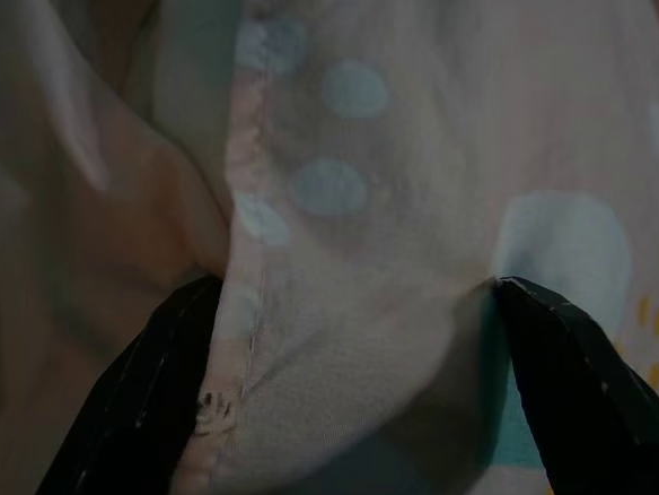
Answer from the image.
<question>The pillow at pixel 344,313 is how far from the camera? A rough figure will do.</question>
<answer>4 inches</answer>
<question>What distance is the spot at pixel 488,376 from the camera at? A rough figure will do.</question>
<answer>4 inches</answer>
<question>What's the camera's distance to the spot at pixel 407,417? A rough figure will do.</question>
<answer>4 inches</answer>
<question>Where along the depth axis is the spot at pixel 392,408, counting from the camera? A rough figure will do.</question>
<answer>4 inches</answer>
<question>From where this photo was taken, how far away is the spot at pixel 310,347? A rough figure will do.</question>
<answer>4 inches</answer>
